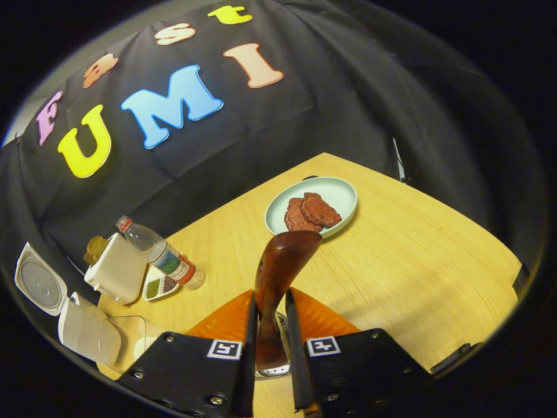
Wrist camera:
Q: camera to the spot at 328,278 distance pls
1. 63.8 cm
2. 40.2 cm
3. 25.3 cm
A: 3
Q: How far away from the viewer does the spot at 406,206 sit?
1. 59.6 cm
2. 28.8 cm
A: 2
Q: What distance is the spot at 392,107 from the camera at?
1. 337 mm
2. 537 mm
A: 2
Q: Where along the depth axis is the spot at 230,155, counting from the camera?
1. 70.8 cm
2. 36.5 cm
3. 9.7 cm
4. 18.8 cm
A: 1
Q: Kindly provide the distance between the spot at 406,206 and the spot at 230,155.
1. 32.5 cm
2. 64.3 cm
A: 2
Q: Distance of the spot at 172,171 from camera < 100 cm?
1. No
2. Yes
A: 2
